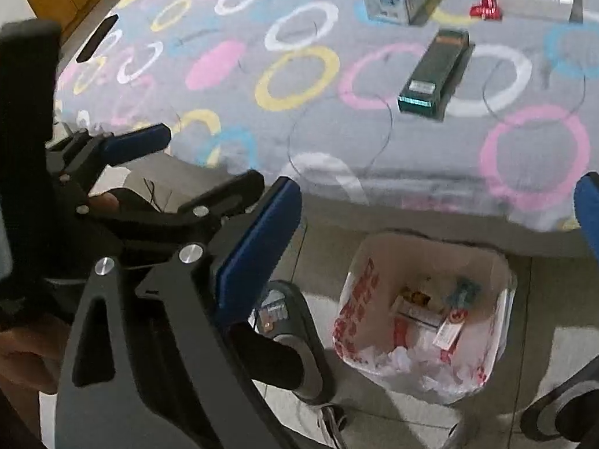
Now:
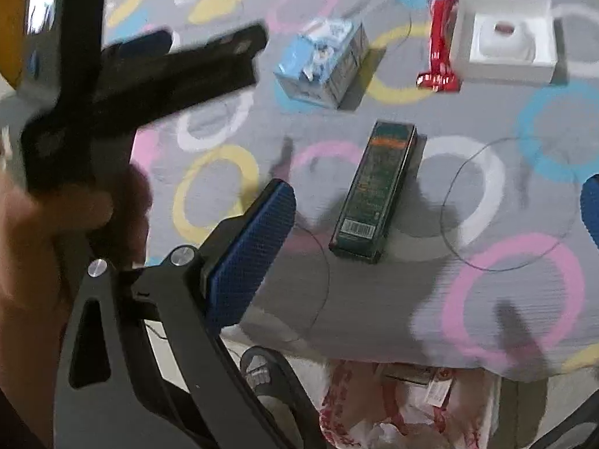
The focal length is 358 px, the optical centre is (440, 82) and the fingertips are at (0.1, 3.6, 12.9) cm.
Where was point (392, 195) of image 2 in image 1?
[448, 72]
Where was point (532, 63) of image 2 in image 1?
[557, 2]
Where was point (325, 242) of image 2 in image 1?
[392, 102]
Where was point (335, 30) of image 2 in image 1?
out of view
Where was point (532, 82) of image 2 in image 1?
[555, 19]
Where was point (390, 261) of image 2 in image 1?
[443, 114]
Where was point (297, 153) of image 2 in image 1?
[374, 50]
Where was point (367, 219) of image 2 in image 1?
[429, 81]
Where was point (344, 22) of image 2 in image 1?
out of view
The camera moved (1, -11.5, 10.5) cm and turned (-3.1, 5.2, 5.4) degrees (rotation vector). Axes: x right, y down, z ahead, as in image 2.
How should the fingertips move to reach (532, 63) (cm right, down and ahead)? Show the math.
In image 1: (557, 2)
Lens distortion: too large to triangulate
Depth by eye ≈ 31.6 cm
Right of the camera ≈ 8.3 cm
Down from the camera ≈ -1.7 cm
From the fingertips = (right, down, depth) - fingertips = (8.3, -1.7, 31.6) - (0.1, 3.6, 12.9) = (8.2, -5.3, 18.7) cm
Is that point where the fingertips would close? no
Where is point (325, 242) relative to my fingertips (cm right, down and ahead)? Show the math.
In image 1: (392, 102)
Lens distortion: too large to triangulate
Depth by eye ≈ 24.6 cm
Right of the camera ≈ -8.9 cm
Down from the camera ≈ 12.4 cm
From the fingertips = (right, down, depth) - fingertips = (-8.9, 12.4, 24.6) - (0.1, 3.6, 12.9) = (-9.0, 8.8, 11.7) cm
Is that point where the fingertips would close? no
